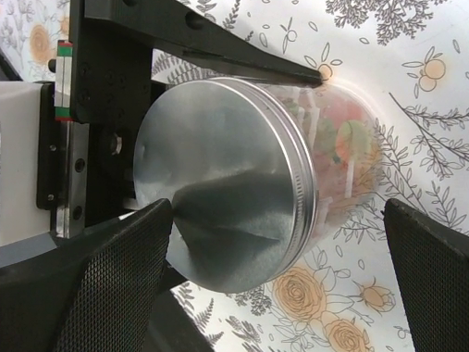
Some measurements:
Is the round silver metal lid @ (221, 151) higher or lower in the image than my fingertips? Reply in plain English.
The round silver metal lid @ (221, 151) is higher in the image.
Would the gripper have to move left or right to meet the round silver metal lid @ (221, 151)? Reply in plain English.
To grasp the round silver metal lid @ (221, 151), the jaws have to slide left.
